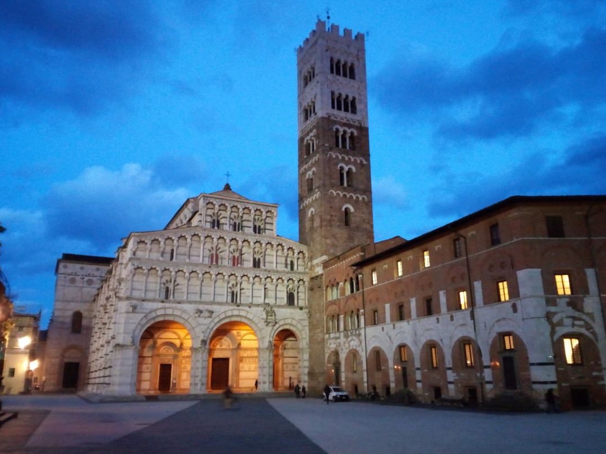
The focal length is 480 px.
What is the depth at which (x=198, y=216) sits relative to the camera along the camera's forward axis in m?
47.1

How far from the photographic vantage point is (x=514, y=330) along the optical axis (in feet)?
83.6

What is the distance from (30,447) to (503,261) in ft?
75.9

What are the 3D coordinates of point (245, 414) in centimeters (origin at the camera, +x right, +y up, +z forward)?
(-314, -1019, 2640)

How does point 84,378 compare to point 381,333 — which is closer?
point 381,333

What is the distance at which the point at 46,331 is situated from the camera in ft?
240

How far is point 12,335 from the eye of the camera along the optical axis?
5753 cm

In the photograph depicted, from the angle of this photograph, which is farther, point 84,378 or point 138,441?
point 84,378

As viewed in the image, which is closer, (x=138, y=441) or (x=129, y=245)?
(x=138, y=441)

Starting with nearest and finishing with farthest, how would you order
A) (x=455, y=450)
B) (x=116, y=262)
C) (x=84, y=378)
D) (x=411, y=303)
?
(x=455, y=450) < (x=411, y=303) < (x=116, y=262) < (x=84, y=378)

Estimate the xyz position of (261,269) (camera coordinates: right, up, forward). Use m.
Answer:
(-4.02, -4.13, 47.17)

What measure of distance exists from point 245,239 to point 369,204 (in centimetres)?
1394

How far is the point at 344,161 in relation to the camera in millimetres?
51957

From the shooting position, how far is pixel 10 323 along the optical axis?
79.2 feet

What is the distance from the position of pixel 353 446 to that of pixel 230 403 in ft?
58.3

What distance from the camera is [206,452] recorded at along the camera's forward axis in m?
13.5

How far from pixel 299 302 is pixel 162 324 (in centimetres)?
1352

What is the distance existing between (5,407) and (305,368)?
25.5 metres

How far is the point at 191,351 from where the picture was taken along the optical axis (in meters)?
43.8

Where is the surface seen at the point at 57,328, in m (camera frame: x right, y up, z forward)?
(-30.61, -12.72, 60.62)

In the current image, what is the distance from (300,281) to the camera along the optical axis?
4916 centimetres

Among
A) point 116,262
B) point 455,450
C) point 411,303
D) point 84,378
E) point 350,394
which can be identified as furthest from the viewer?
point 84,378

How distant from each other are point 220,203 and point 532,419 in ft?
113
